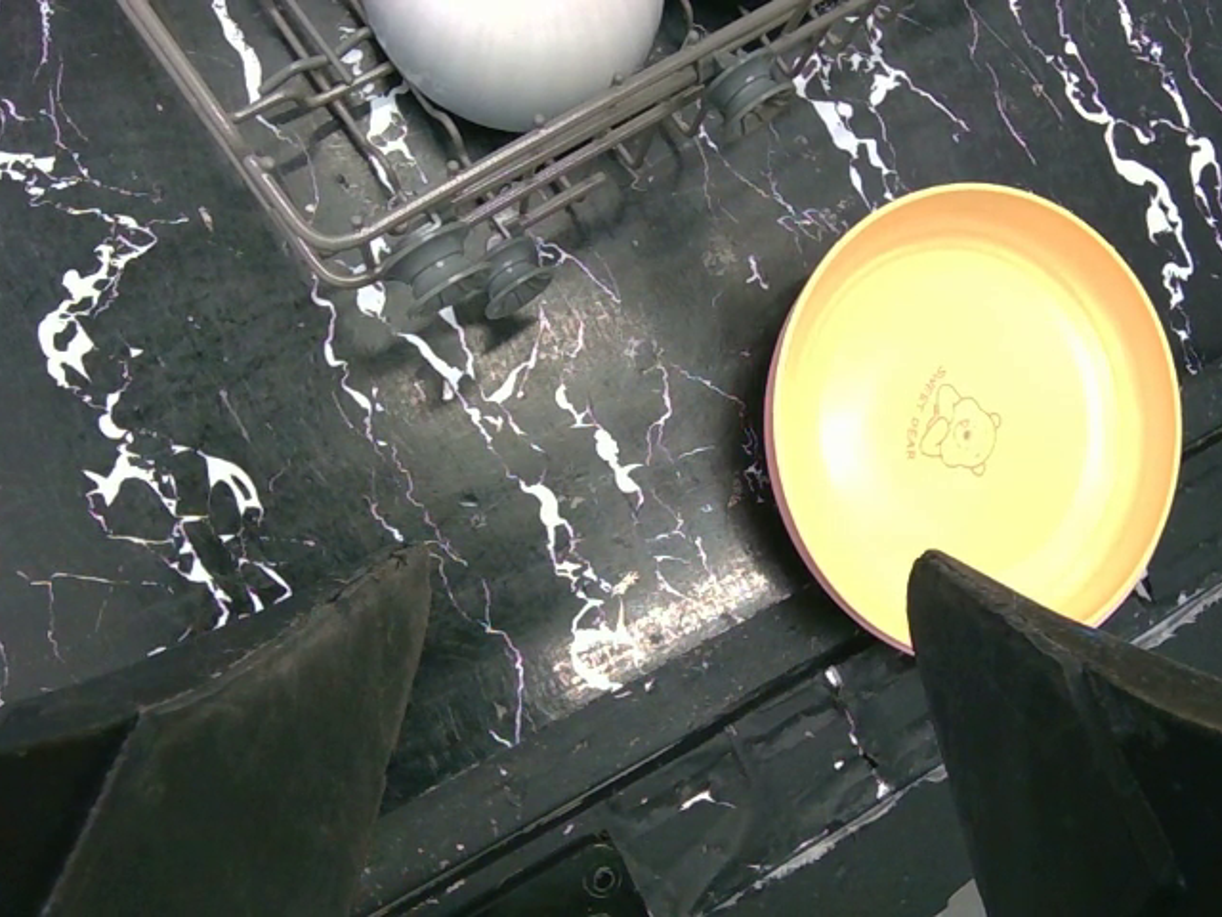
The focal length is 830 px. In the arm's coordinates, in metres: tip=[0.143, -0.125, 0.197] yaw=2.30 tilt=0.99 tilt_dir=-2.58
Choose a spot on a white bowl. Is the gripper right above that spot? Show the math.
White bowl: at (505, 58)
Going straight down, the gripper lands at: (552, 552)
Gap right in the image ≈ -0.026 m
Gap up in the image ≈ 0.173 m
Image right, in the arm's axes = (cos(yaw), sin(yaw)) = (cos(2.30), sin(2.30)) = (-0.666, 0.746)
Image up, in the arm's axes = (-sin(yaw), cos(yaw)) = (-0.746, -0.666)
Move = gap right · image right + gap up · image up = -0.026 · (-0.666, 0.746) + 0.173 · (-0.746, -0.666) = (-0.112, -0.135) m
New position = tip + move = (0.143, -0.125) + (-0.112, -0.135) = (0.031, -0.260) m
Length of the move = √((-0.112)² + (-0.135)²) = 0.175 m
Lined up (within 0.02 m)? 0.175 ≥ 0.02, so no
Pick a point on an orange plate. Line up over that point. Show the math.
Orange plate: at (976, 409)
Going straight down, the gripper lands at: (552, 552)
Gap right in the image ≈ 0.185 m
Gap up in the image ≈ 0.064 m
Image right, in the arm's axes = (cos(yaw), sin(yaw)) = (cos(2.30), sin(2.30)) = (-0.666, 0.746)
Image up, in the arm's axes = (-sin(yaw), cos(yaw)) = (-0.746, -0.666)
Move = gap right · image right + gap up · image up = 0.185 · (-0.666, 0.746) + 0.064 · (-0.746, -0.666) = (-0.171, 0.095) m
New position = tip + move = (0.143, -0.125) + (-0.171, 0.095) = (-0.028, -0.030) m
Length of the move = √((-0.171)² + 0.095²) = 0.196 m
Lined up to begin with (within 0.02 m)? 0.196 ≥ 0.02, so no
